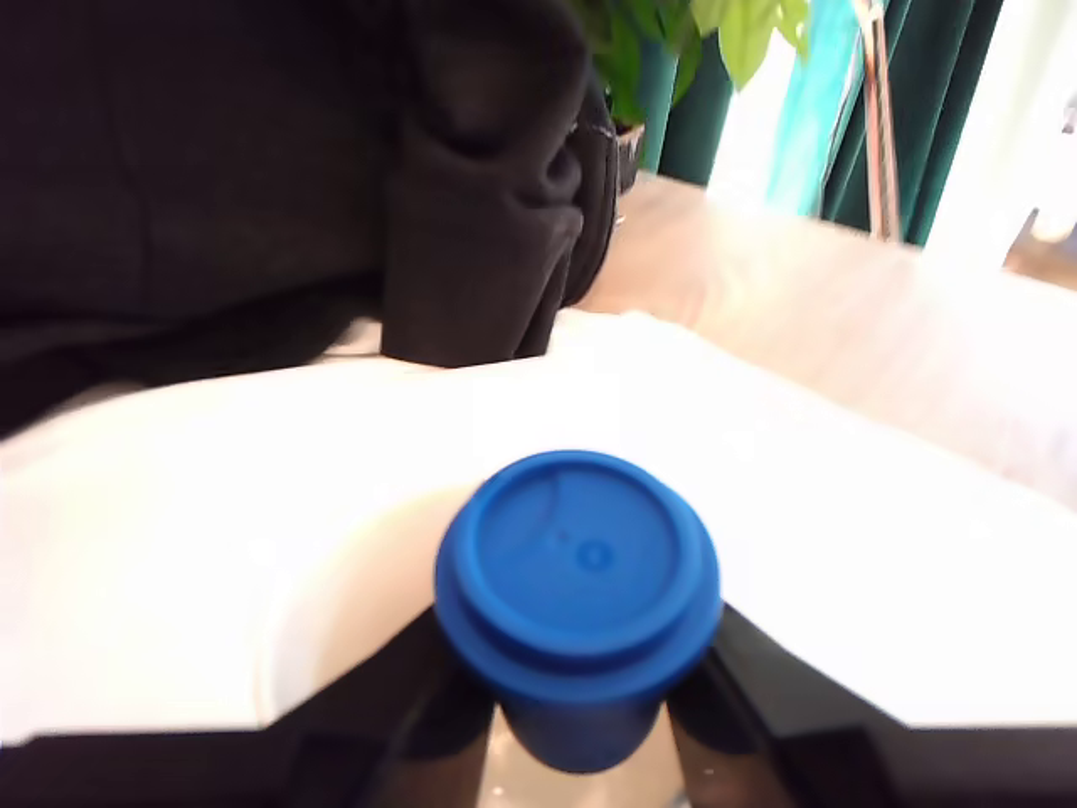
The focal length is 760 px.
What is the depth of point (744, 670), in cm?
8.9
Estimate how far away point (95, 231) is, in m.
0.233
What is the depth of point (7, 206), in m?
0.215
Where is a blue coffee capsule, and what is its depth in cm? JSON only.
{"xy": [578, 593], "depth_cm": 8.2}
